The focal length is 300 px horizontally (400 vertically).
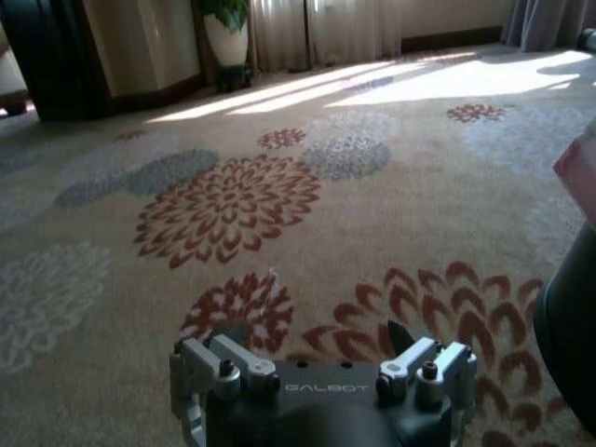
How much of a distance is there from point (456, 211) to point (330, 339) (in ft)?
1.395

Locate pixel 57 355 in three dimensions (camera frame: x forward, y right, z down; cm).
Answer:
(55.5, -45.0, 17.8)

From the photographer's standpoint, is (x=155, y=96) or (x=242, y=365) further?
(x=155, y=96)

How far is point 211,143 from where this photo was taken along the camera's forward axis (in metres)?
1.411

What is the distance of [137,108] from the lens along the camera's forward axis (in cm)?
237.7

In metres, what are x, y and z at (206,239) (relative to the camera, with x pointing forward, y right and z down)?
(0.784, -0.246, 0.026)

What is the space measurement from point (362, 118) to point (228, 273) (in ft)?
3.059

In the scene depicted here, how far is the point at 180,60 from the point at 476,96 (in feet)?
7.316

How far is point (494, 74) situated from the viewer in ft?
5.375

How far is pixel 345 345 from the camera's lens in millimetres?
485

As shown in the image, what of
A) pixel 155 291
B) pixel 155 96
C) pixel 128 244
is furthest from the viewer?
pixel 155 96

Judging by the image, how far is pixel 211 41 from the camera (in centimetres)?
226.0

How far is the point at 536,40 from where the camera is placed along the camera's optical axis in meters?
1.908

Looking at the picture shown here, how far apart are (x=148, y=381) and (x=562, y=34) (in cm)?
259.3

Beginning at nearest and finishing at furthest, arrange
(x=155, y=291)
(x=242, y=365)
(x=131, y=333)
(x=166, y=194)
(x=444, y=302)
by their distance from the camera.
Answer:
(x=242, y=365) → (x=444, y=302) → (x=131, y=333) → (x=155, y=291) → (x=166, y=194)

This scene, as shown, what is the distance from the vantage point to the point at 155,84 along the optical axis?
7.514ft

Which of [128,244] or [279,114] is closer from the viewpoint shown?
[128,244]

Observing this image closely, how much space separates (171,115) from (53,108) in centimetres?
130.2

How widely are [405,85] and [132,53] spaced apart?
76.94 inches

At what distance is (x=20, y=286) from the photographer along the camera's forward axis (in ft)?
2.445

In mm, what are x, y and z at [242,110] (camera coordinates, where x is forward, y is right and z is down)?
(1827, -355, -525)

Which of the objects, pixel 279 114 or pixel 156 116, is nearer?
pixel 279 114

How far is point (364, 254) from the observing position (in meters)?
0.649
